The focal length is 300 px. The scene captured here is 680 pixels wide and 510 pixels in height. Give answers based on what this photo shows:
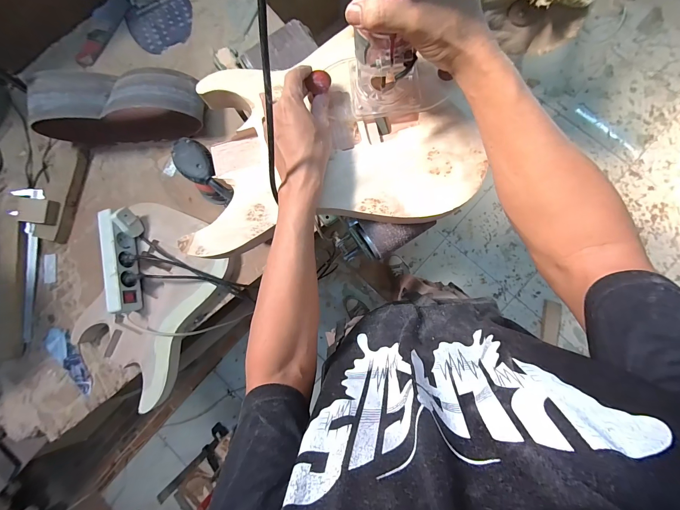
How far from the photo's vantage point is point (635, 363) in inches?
7.98

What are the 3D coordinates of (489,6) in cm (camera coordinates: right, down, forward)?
(35.8, -59.2, 70.7)

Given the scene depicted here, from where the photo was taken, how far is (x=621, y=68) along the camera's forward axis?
134.1 centimetres

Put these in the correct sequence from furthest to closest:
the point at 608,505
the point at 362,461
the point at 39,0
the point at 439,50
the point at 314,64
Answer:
the point at 39,0
the point at 314,64
the point at 439,50
the point at 362,461
the point at 608,505

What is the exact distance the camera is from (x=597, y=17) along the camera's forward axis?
1328 mm

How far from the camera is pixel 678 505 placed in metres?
0.13

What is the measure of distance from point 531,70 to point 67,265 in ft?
6.37

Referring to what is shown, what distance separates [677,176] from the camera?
129.8cm

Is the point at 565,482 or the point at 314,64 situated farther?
the point at 314,64

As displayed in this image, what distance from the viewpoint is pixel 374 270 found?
1.38 m

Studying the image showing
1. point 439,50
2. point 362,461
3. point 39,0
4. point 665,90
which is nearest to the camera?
point 362,461

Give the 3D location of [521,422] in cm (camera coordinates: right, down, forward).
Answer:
(11.9, 11.0, 19.4)

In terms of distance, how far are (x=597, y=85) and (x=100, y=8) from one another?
191.3 cm

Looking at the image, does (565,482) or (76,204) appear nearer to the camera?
(565,482)

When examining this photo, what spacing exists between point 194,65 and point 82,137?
33.0cm

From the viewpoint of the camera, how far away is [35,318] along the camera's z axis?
737mm

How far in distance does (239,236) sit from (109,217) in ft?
1.43

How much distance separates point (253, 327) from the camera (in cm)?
34.0

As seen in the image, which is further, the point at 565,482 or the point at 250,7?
the point at 250,7

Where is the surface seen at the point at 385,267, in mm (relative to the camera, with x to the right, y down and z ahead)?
(213, 60, 1381)

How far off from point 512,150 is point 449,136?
4.48 inches

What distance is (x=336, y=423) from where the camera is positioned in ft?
0.85

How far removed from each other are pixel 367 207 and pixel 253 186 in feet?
0.52
